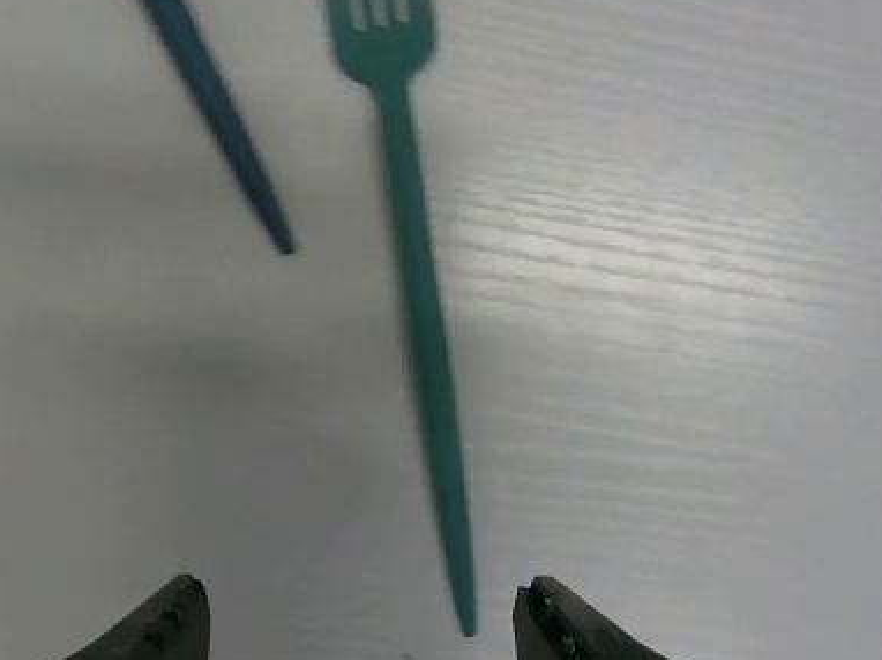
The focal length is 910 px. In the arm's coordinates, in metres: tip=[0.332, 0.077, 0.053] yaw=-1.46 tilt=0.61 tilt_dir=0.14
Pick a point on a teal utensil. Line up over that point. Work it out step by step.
Teal utensil: at (379, 8)
Where the gripper would land: (357, 484)
Error right in the picture ≈ 0.006 m
Error up in the picture ≈ 0.105 m
Picture right, in the arm's axes = (cos(yaw), sin(yaw)) = (cos(-1.46), sin(-1.46)) = (0.111, -0.994)
Picture up, in the arm's axes = (-sin(yaw), cos(yaw)) = (0.994, 0.111)
Move = error right * picture right + error up * picture up = 0.006 * (0.111, -0.994) + 0.105 * (0.994, 0.111) = (0.105, 0.006) m
New position = tip + move = (0.332, 0.077) + (0.105, 0.006) = (0.437, 0.083) m
Length of the move = sqrt(0.105^2 + 0.006^2) = 0.105 m
Lined up already (within 0.02 m)? 0.105 >= 0.02, so no
